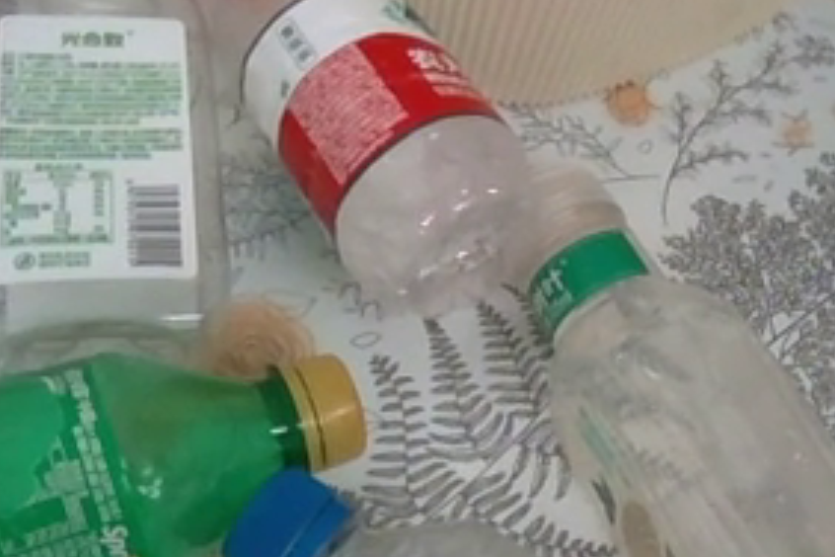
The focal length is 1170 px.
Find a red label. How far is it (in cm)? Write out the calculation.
Pixel: (386, 84)
Edges: (290, 170), (451, 58)
Span in pixels = √((451 − 290)² + (170 − 58)²) = 196 px
Real span ≈ 5.6 cm
Depth = focal length × real span / span in pixels = 1170 × 5.6 / 196 = 33.4 cm
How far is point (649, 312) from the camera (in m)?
0.331
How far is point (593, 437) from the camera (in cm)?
32.4
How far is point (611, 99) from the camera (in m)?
0.441
